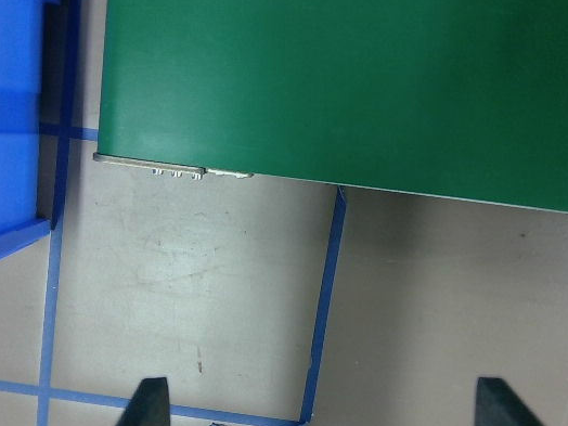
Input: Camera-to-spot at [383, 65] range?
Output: 346 millimetres.
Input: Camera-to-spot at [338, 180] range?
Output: 356 millimetres.
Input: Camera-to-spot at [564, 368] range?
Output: 453 millimetres.
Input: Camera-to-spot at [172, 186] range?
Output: 429 millimetres.
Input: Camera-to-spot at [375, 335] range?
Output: 449 millimetres.
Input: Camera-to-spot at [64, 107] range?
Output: 419 millimetres.
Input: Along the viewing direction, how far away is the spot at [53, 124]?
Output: 421 millimetres.
